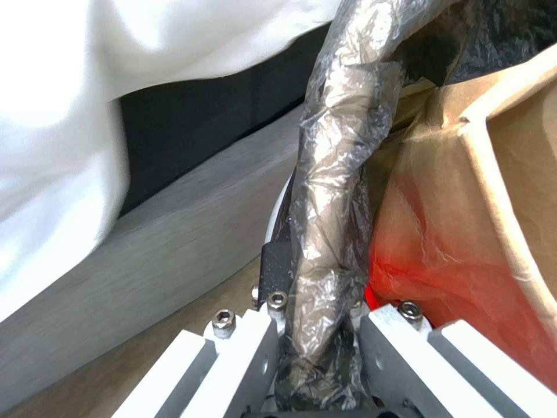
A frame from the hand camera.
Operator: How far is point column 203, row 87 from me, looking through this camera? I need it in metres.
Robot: About 0.296 m
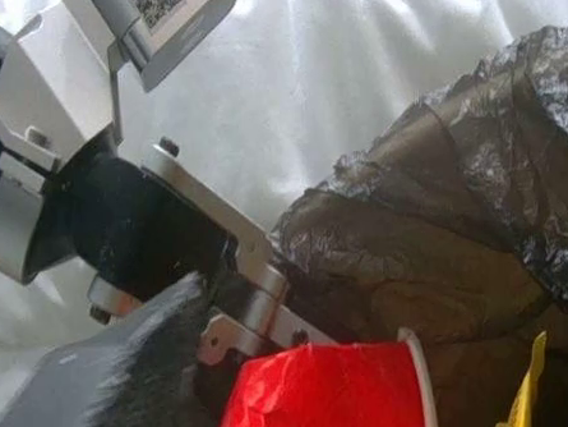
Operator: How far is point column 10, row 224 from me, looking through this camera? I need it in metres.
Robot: About 0.201 m
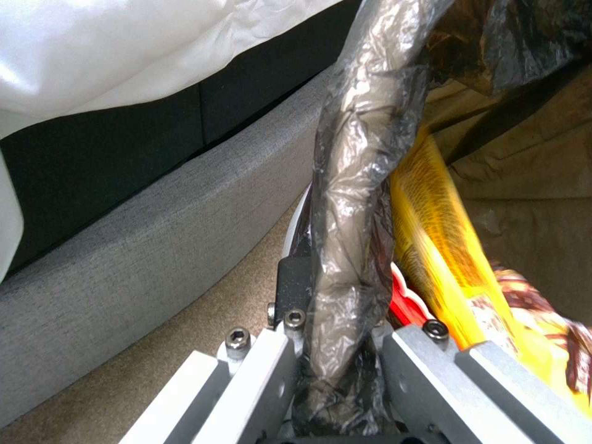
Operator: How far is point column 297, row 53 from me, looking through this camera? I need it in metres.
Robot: About 0.450 m
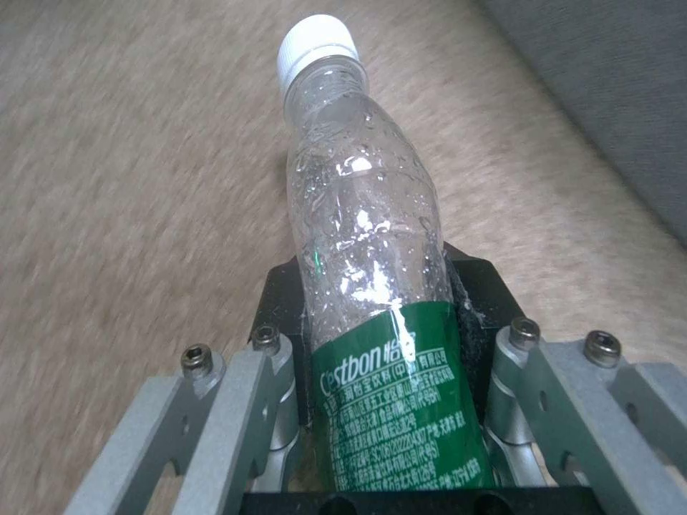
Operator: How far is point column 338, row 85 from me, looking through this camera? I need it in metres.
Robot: About 0.133 m
